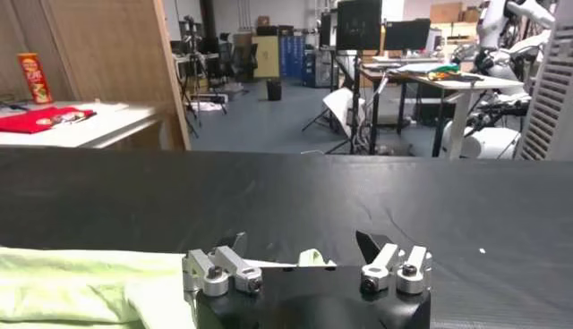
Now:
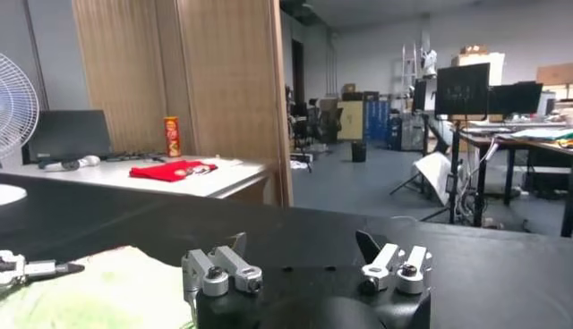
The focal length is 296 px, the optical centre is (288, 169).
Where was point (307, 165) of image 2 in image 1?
[222, 107]
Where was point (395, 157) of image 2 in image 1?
[309, 94]
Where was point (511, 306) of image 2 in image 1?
[332, 217]
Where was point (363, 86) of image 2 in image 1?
[278, 19]
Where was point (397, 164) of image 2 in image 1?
[311, 100]
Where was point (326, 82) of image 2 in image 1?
[238, 14]
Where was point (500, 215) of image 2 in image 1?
[391, 142]
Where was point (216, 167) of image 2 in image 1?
[93, 113]
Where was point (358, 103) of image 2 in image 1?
[273, 38]
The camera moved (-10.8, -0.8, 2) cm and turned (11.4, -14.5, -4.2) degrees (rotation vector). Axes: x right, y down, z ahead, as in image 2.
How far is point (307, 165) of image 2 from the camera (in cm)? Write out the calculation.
In image 1: (222, 107)
Lens distortion: small
Corrected for the turn = (222, 107) rotated by (-11.4, 14.5, 4.2) degrees = (301, 166)
Parallax in x = 301 - 307 = -6 px, too small to triangulate
Depth by eye ~ 491.7 cm
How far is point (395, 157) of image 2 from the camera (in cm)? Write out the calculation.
In image 1: (309, 94)
Lens distortion: small
Corrected for the turn = (309, 94) rotated by (-11.4, 14.5, 4.2) degrees = (389, 157)
Parallax in x = 389 - 395 = -6 px, too small to triangulate
Depth by eye ~ 535.9 cm
